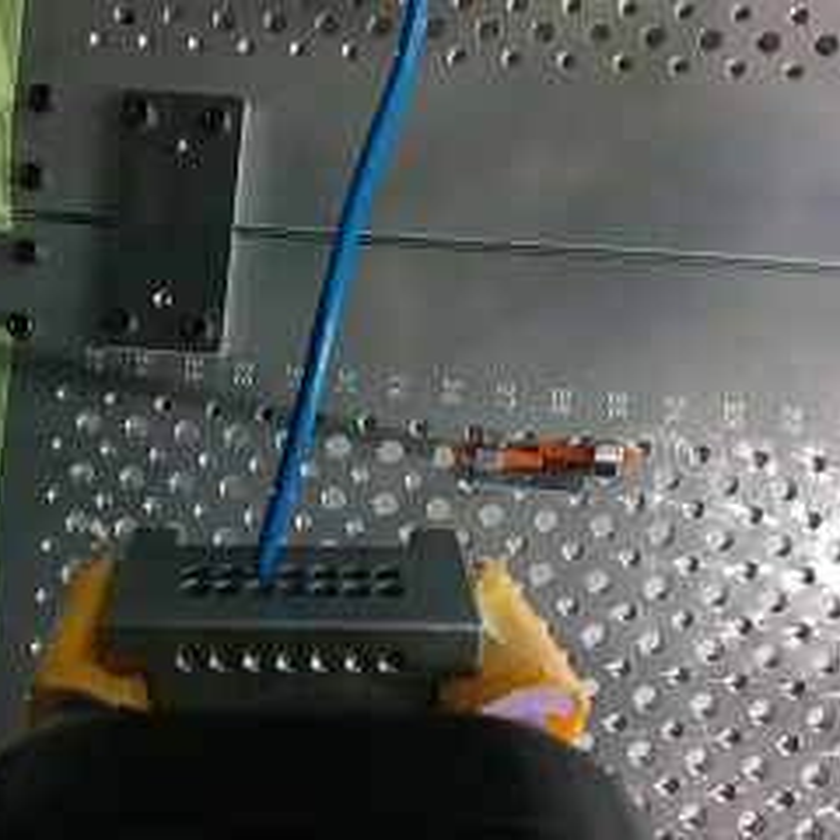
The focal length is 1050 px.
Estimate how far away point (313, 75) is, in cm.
40.5
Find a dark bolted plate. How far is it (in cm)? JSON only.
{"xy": [173, 218], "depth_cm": 40.8}
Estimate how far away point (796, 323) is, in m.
0.380
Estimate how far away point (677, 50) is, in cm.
38.7
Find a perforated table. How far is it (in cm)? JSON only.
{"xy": [757, 698], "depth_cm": 38.0}
